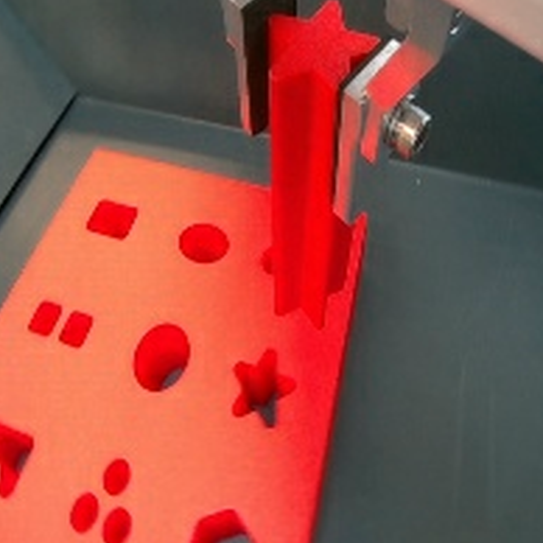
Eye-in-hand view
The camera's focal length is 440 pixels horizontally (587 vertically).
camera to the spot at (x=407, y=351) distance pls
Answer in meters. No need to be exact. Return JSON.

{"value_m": 0.32}

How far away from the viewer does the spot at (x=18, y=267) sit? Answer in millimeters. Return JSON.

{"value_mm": 379}

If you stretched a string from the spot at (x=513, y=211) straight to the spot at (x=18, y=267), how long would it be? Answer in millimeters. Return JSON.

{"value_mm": 424}

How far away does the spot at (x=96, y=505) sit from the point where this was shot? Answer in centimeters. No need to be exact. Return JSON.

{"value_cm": 25}

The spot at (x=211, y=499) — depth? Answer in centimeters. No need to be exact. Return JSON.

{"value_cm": 24}

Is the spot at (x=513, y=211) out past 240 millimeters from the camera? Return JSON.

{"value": true}

